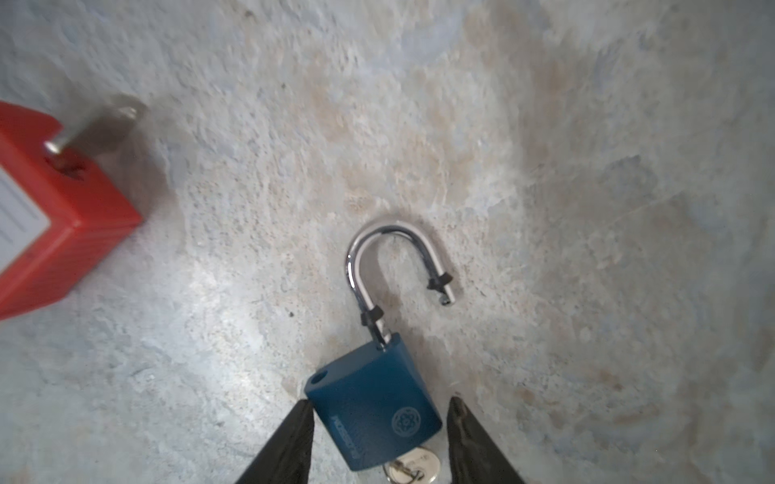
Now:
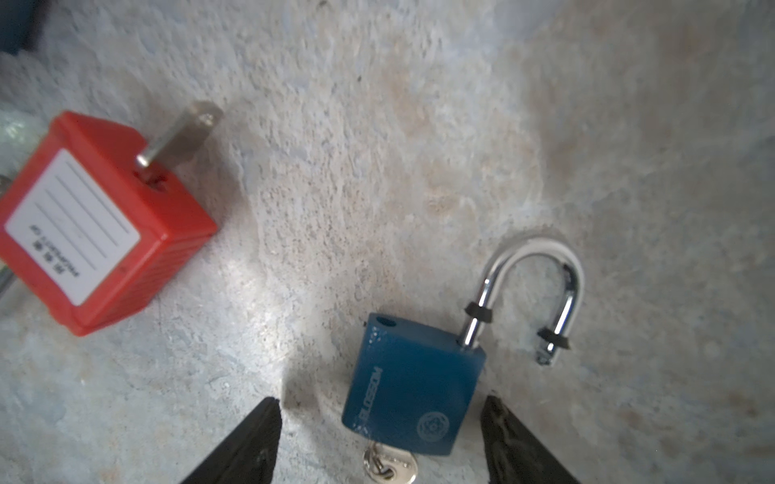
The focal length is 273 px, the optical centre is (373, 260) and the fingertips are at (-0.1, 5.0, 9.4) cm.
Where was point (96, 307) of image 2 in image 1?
[1, 294]
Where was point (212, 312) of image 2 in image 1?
[136, 303]
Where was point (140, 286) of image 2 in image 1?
[51, 275]
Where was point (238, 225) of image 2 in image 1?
[164, 217]
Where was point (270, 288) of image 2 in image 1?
[197, 279]
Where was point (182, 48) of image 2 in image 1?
[107, 41]
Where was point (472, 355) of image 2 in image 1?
[392, 347]
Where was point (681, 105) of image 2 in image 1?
[553, 129]
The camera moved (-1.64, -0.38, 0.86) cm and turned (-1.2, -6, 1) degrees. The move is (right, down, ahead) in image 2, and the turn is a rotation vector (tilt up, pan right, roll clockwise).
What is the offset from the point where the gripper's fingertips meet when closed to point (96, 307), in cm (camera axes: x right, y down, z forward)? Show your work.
In image 1: (1, 294)
Lens distortion: small, but non-square pixels can throw off triangulation
Depth by eye: about 7.6 cm
Right of the camera = (x - centre x) * depth / focal length = (96 - 373) * 7.6 / 273 = -7.7 cm
Down from the camera = (y - centre y) * depth / focal length = (307 - 260) * 7.6 / 273 = 1.3 cm
From the fingertips = (right, down, depth) - fingertips = (-7.7, 1.3, 7.6) - (-0.1, 5.0, 9.4) = (-7.6, -3.7, -1.8) cm
If I closed now, would that point be between the fingertips? no
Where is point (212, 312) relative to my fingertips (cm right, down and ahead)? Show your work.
In image 1: (136, 303)
Lens distortion: small
Without the rotation = (136, 303) rotated by (1.2, 6, -1) degrees = (183, 298)
Shift in x = 183 - 212 = -29 px
Pixels from centre = 183 - 373 = -190 px
Depth = (focal length * move right - pixels from centre * move ahead) / shift = (273 * (-1.64) - (-190) * 0.86) / (-29) = (-447.72 - (-163.4)) / (-29) = -284.32 / (-29) = 9.8 cm
Right of the camera: about -5.8 cm
Down from the camera: about 1.7 cm
From the fingertips = (right, down, depth) - fingertips = (-5.8, 1.7, 9.8) - (-0.1, 5.0, 9.4) = (-5.7, -3.3, 0.4) cm
If I closed now, would that point be between the fingertips? no
